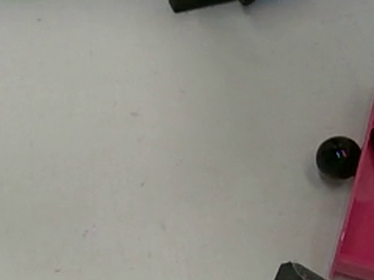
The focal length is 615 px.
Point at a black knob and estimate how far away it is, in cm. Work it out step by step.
Location: (338, 157)
Edges: (338, 136), (338, 180)
Size in the image = 180 - 136 = 44 px
Real size ≈ 3.0 cm
Distance from the camera = focal length * real size / size in the image = 615 * 3.0 / 44 = 41.9 cm
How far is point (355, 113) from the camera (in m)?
0.473
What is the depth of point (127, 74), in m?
0.506
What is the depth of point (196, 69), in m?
0.506
